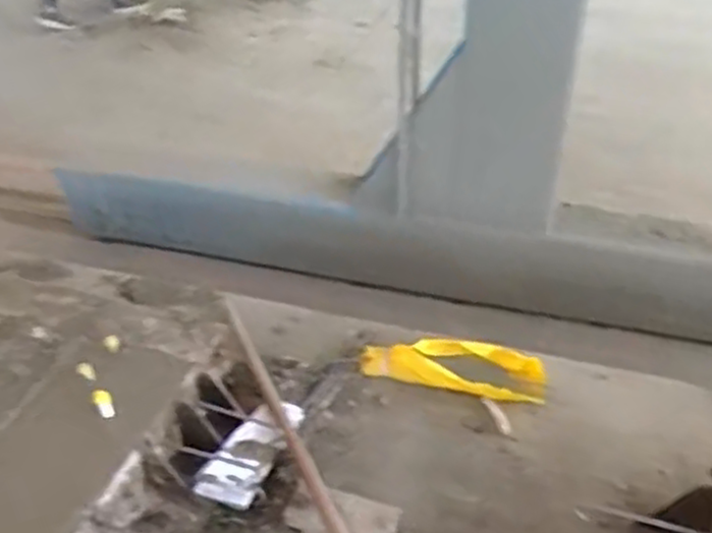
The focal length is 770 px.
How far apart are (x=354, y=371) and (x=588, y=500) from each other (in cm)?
61.6

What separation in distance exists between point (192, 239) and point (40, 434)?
4.237ft

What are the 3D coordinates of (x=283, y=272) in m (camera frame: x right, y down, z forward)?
(-0.263, 0.020, 2.809)

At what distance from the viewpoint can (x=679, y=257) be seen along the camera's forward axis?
229.8 cm

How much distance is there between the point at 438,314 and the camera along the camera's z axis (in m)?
2.641

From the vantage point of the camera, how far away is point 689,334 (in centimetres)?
237.5

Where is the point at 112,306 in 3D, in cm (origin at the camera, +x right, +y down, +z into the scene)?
(-63.8, 10.6, 202.3)

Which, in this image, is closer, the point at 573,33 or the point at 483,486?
the point at 483,486

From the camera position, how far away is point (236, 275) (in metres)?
2.922

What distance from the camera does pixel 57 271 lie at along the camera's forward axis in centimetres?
247.0

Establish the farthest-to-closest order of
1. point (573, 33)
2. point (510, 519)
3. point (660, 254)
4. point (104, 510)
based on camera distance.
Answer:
point (660, 254)
point (573, 33)
point (510, 519)
point (104, 510)

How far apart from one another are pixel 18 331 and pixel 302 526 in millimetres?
899

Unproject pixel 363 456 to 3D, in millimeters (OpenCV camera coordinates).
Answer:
(16, 436, 1775)

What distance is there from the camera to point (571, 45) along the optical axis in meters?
2.034

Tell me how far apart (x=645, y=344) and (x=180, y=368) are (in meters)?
1.486

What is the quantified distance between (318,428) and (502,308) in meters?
0.984

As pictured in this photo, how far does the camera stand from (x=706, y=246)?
7.526ft

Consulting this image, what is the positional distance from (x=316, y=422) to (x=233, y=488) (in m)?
0.293

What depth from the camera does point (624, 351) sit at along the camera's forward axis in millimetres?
2466

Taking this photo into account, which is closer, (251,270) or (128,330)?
(128,330)

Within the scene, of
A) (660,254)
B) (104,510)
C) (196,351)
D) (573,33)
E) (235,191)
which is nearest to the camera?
(104,510)

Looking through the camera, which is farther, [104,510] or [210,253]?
[210,253]

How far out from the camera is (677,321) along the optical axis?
2398 millimetres
